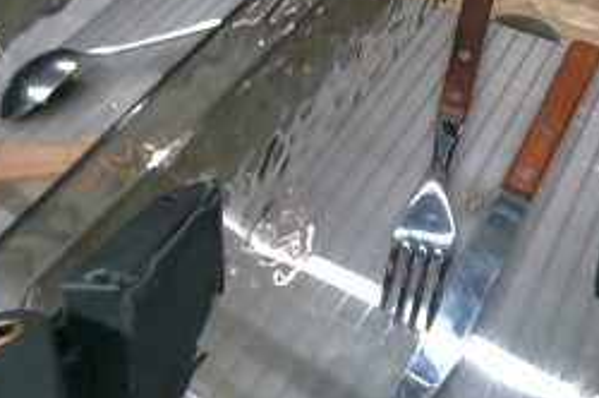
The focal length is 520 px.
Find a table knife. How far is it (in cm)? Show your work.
Pixel: (434, 358)
Endpoints: (473, 235), (507, 251)
Size in pixels = √((507 - 473)² + (251 - 235)²) = 38 px
Real size ≈ 1.5 cm
Distance = focal length · real size / size in pixels = 520 · 1.5 / 38 = 20.5 cm
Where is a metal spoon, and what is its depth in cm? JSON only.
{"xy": [46, 70], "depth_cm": 26.7}
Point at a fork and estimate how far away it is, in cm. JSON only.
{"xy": [425, 233], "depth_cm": 21.5}
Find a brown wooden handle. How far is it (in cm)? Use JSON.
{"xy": [583, 58], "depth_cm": 25.4}
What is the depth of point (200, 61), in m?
0.18
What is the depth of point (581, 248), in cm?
21.0
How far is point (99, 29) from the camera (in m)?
0.30
